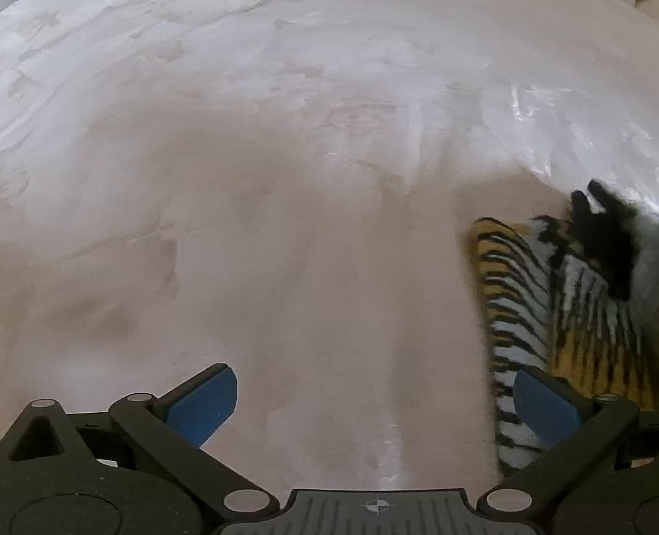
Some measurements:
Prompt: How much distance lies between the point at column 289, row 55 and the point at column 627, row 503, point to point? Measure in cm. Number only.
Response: 38.2

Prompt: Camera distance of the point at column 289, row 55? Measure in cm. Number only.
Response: 35.2

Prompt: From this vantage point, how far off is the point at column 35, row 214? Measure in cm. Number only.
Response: 20.7

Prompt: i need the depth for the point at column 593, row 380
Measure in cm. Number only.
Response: 19.4

